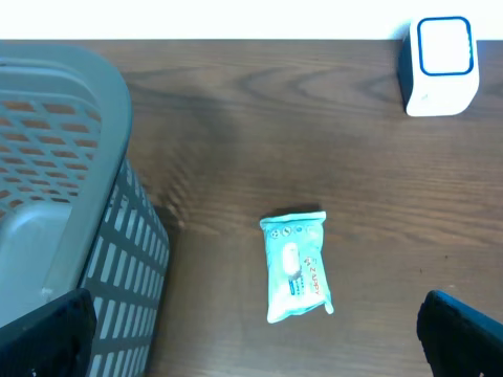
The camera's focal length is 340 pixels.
Is the grey plastic shopping basket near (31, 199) sitting left or right of the fingertips? Reply in plain English. Answer: In this image, the grey plastic shopping basket sits on the gripper's left.
Is the wipes pack sitting left or right of the fingertips? Reply in plain English. Answer: In this image, the wipes pack sits on the gripper's right.
Looking down the gripper's axis, how far ahead of the tips is the wipes pack? Reply in plain English. Answer: Along the gripper's pointing direction, the wipes pack lies ahead of the fingertips by 9.0 inches.
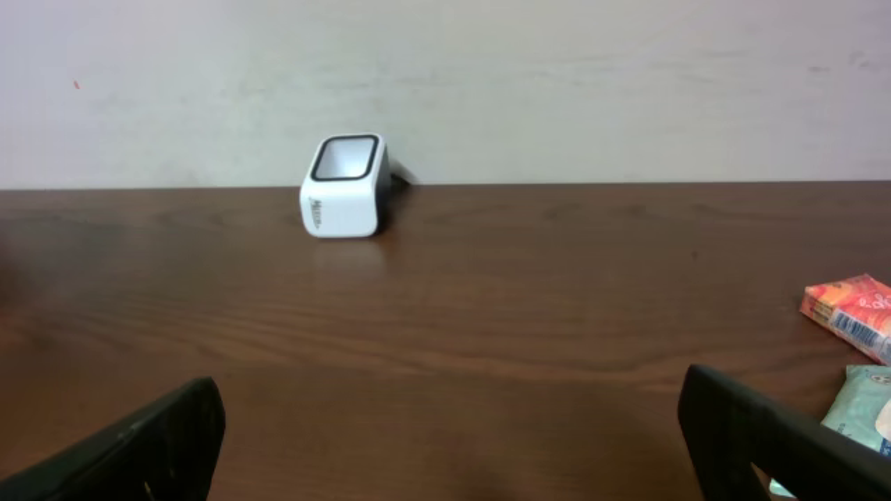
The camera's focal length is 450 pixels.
Is the snack bag near (845, 305) sitting left or right of the fingertips? Reply in plain English. Answer: In this image, the snack bag near (845, 305) sits on the gripper's right.
Is the packet near (865, 395) sitting left or right of the fingertips? Reply in plain English. Answer: In this image, the packet near (865, 395) sits on the gripper's right.
Looking down the gripper's axis, how far ahead of the tips is the snack bag near (845, 305)? Reply in plain English. Answer: Along the gripper's pointing direction, the snack bag near (845, 305) lies ahead of the fingertips by 8.3 inches.
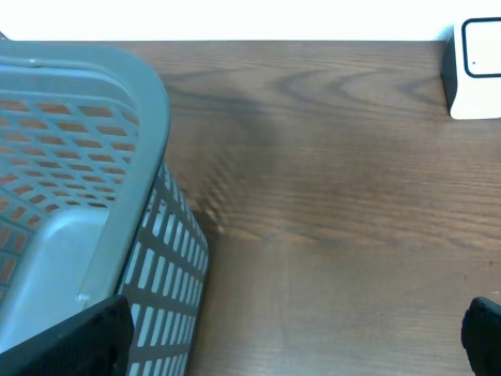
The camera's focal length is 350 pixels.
Is the grey plastic shopping basket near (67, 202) sitting left or right of the fingertips? Reply in plain English. Answer: In this image, the grey plastic shopping basket sits on the gripper's left.
Looking down the gripper's axis, how far ahead of the tips is the grey plastic shopping basket? Reply in plain English. Answer: Along the gripper's pointing direction, the grey plastic shopping basket lies ahead of the fingertips by 12.5 inches.
